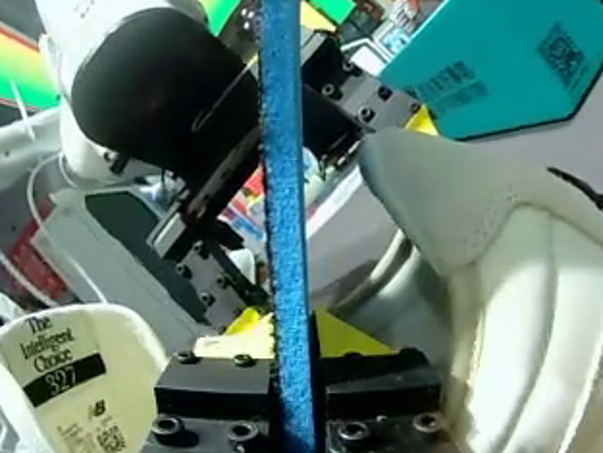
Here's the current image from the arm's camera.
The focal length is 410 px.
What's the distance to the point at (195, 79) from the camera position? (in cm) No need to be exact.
Estimated at 17 cm.
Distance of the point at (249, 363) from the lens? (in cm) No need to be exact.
Its depth is about 9 cm.
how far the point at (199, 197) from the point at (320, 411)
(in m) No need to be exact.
My estimate is 0.13 m.
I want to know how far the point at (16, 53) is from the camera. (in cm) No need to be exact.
475 cm or so.
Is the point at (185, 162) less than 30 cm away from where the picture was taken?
Yep.
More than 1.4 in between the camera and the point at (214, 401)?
Yep.
